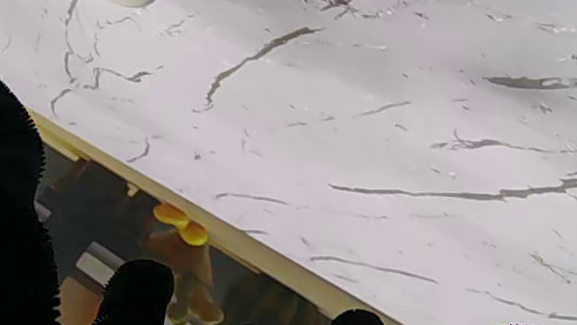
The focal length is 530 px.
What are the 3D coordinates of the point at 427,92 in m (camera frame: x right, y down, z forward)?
(0.043, -0.022, 0.181)

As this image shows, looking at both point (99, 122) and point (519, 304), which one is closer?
point (519, 304)

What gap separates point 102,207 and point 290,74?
0.614 metres

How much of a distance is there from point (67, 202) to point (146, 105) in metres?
0.499

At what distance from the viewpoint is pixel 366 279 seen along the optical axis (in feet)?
1.238

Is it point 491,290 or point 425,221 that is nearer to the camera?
point 425,221

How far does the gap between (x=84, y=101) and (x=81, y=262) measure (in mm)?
389

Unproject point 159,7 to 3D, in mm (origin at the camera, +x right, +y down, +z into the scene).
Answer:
(-56, -67, 225)

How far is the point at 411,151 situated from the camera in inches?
8.43

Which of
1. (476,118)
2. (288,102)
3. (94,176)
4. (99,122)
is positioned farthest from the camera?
(94,176)

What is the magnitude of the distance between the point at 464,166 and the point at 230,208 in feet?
0.817

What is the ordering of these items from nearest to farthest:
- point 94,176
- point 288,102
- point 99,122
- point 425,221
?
1. point 288,102
2. point 425,221
3. point 99,122
4. point 94,176

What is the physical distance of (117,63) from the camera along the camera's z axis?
0.306 meters

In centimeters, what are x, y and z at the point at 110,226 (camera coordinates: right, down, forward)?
(-26.1, 9.3, 74.0)

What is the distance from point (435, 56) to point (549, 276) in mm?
122

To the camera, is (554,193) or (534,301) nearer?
(554,193)

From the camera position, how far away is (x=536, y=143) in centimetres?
17.3

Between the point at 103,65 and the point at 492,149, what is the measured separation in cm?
23.3

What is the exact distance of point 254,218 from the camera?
40.9 cm

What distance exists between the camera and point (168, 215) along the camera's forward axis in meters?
0.738

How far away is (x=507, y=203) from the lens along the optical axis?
0.683 ft

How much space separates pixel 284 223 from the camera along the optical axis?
0.377 meters

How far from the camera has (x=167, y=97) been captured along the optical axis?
30.6 cm
